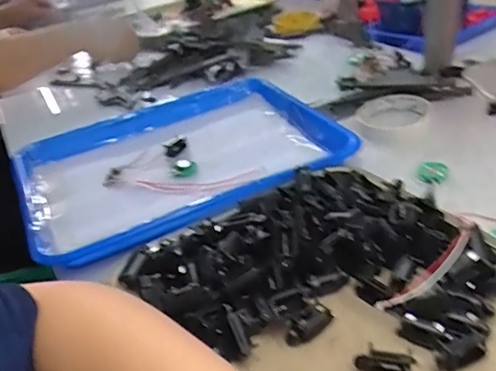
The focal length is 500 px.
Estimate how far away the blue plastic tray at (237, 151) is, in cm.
53.9
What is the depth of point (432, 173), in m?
0.476
